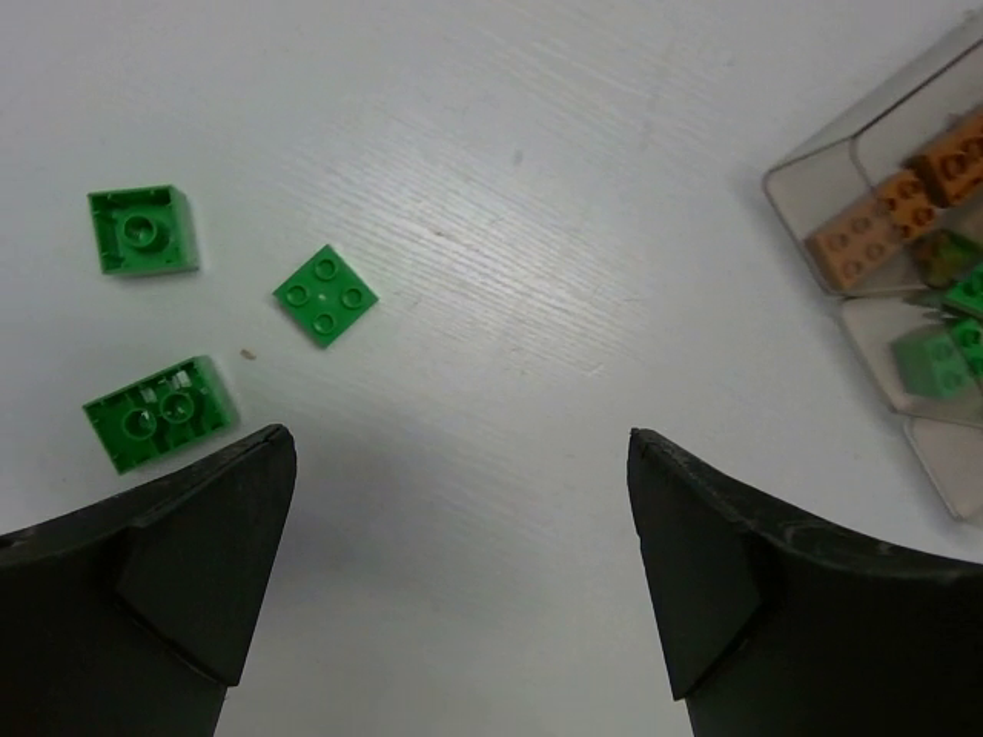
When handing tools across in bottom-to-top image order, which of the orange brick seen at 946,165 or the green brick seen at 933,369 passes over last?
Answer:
The orange brick
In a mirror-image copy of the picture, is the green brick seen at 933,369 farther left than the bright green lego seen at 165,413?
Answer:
Yes
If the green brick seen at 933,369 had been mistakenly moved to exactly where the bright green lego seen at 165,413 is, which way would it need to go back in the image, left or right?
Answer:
Right
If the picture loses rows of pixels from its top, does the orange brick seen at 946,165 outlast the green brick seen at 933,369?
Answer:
No
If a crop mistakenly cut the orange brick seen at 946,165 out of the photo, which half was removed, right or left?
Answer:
Right
